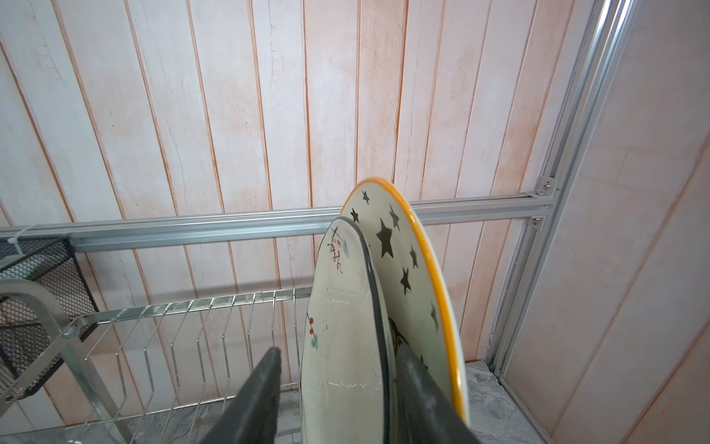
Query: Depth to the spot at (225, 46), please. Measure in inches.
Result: 13 in
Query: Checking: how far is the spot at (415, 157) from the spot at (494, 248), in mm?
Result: 271 mm
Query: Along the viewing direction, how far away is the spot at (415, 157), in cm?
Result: 42 cm
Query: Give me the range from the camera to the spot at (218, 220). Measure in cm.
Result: 37 cm
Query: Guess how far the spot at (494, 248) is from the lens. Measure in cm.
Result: 52 cm
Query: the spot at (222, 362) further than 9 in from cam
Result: Yes
